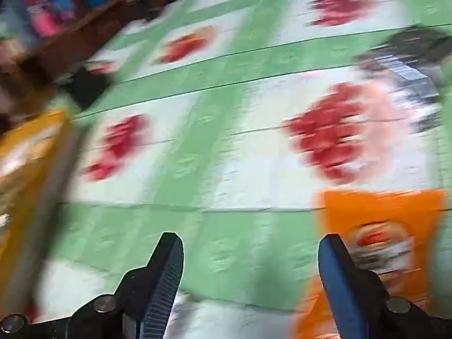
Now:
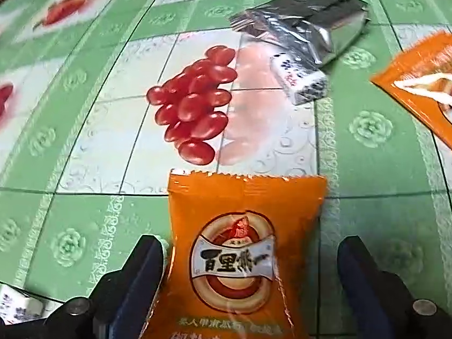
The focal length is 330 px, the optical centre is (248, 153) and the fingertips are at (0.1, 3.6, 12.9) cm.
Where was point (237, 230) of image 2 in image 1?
[378, 236]
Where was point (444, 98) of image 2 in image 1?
out of view
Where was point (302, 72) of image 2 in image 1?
[419, 104]
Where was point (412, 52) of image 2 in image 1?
out of view
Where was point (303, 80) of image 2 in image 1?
[420, 112]
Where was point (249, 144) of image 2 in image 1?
[380, 167]
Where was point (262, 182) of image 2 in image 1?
[397, 196]
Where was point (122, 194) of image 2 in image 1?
[270, 210]
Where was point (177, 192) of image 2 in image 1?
[324, 207]
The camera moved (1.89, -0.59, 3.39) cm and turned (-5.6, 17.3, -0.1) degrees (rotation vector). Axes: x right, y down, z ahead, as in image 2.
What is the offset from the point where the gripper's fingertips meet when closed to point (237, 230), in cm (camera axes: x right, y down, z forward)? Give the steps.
Match in image 1: (378, 236)
Lens distortion: too large to triangulate
Depth by eye ≈ 12.4 cm
Right of the camera = (x − centre x) × depth / focal length = (237 − 248) × 12.4 / 330 = -0.4 cm
Down from the camera = (y − centre y) × depth / focal length = (230 − 153) × 12.4 / 330 = 2.9 cm
From the fingertips = (right, down, depth) − fingertips = (-0.4, 2.9, 12.4) − (0.1, 3.6, 12.9) = (-0.5, -0.7, -0.5) cm
Is that point where the fingertips would close? yes
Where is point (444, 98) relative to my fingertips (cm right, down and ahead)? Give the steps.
Match in image 1: out of view, so can't triangulate
Depth by eye ≈ 15.2 cm
Right of the camera ≈ 10.5 cm
Down from the camera ≈ -3.0 cm
From the fingertips = (right, down, depth) − fingertips = (10.5, -3.0, 15.2) − (0.1, 3.6, 12.9) = (10.4, -6.6, 2.3) cm
Is that point where the fingertips would close? no
